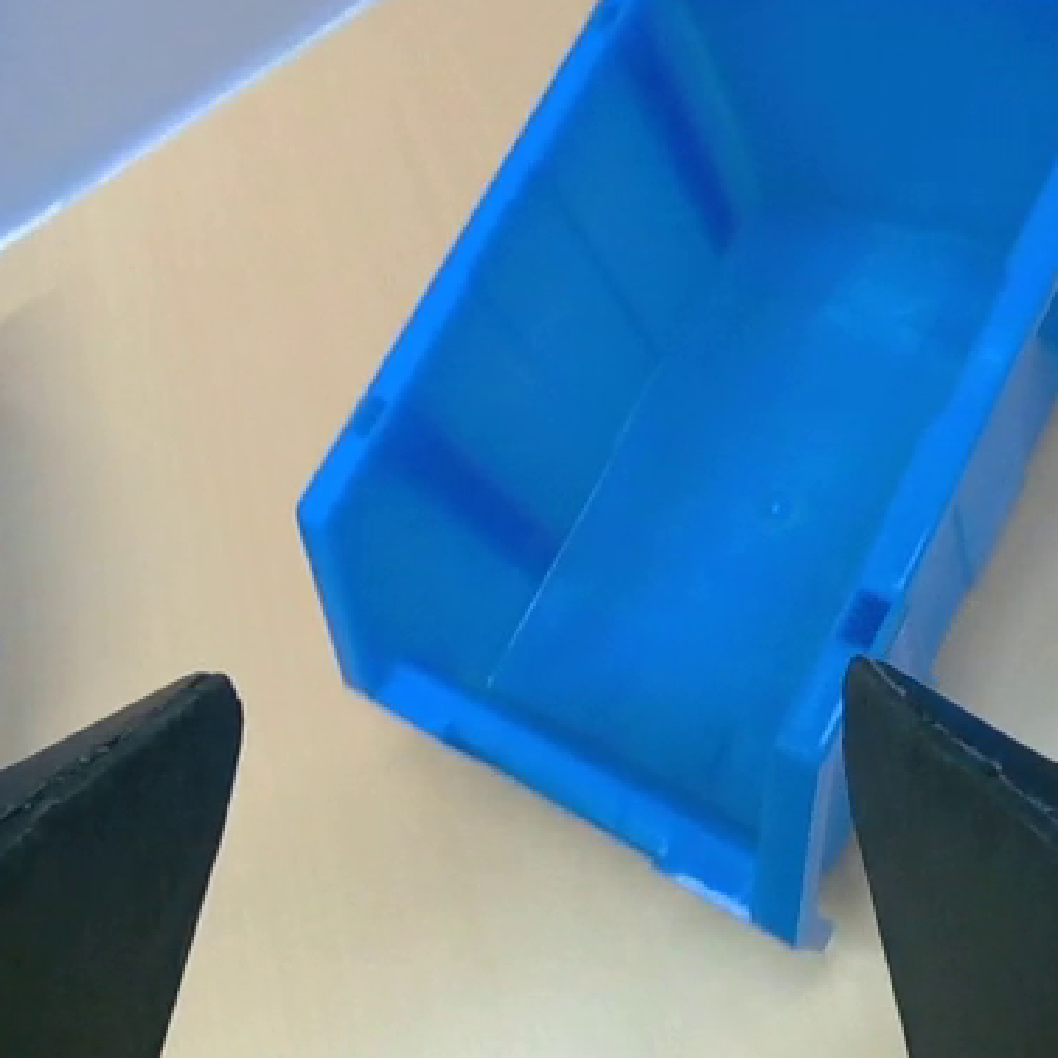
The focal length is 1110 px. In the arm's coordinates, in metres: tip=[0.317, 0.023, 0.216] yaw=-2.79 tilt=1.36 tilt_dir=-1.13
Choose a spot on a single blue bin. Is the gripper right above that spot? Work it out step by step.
Single blue bin: at (795, 433)
Going straight down, the gripper lands at: (765, 851)
Error right in the picture ≈ 0.004 m
Error up in the picture ≈ 0.147 m
Picture right, in the arm's axes = (cos(yaw), sin(yaw)) = (cos(-2.79), sin(-2.79)) = (-0.939, -0.344)
Picture up, in the arm's axes = (-sin(yaw), cos(yaw)) = (0.344, -0.939)
Move = error right × picture right + error up × picture up = 0.004 × (-0.939, -0.344) + 0.147 × (0.344, -0.939) = (0.047, -0.139) m
New position = tip + move = (0.317, 0.023) + (0.047, -0.139) = (0.364, -0.116) m
Length of the move = √(0.047² + (-0.139)²) = 0.147 m
Lined up (within 0.02 m)? 0.147 ≥ 0.02, so no
